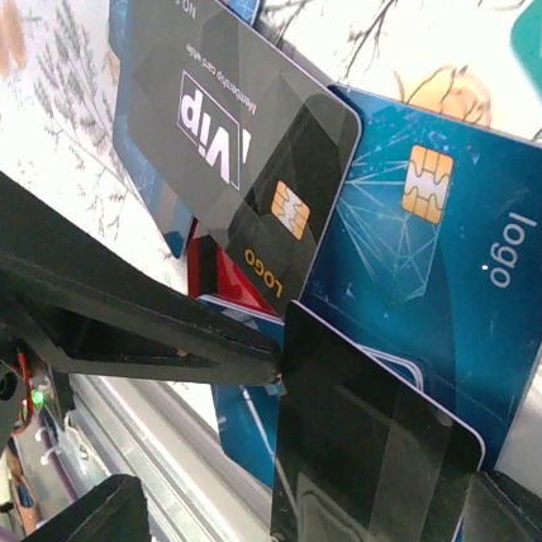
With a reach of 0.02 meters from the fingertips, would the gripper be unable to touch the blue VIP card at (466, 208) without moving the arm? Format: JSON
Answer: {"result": true}
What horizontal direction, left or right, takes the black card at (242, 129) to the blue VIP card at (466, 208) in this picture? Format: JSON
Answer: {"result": "right"}
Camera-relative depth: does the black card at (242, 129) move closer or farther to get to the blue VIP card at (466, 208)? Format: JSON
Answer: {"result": "closer"}
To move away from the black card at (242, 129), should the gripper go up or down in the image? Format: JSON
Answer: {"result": "down"}
